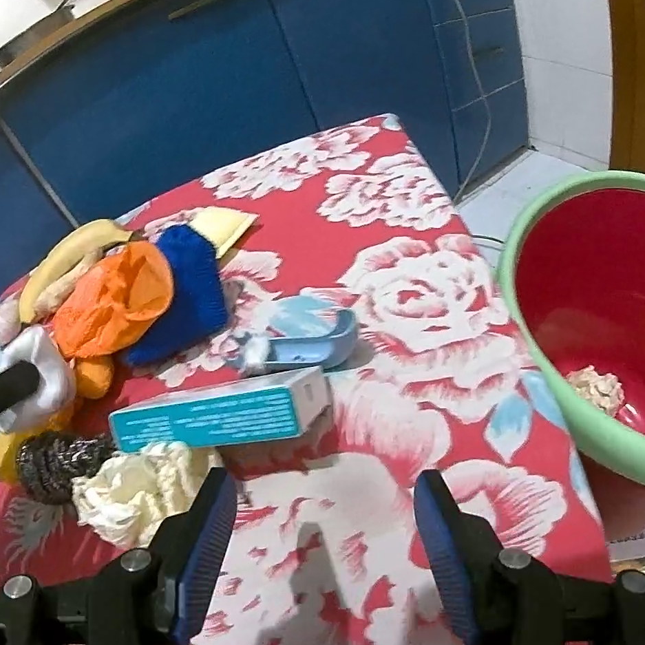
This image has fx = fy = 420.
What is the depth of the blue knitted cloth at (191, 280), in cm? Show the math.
True span ≈ 7.6 cm
Opposite edges: (170, 358), (204, 237)
Span in pixels = sqrt((204 - 170)^2 + (358 - 237)^2) = 126 px
Distance from the camera = focal length * true span / span in pixels = 420 * 7.6 / 126 = 25.3 cm
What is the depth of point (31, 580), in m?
0.063
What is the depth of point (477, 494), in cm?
15.5
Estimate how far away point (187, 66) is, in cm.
51.4
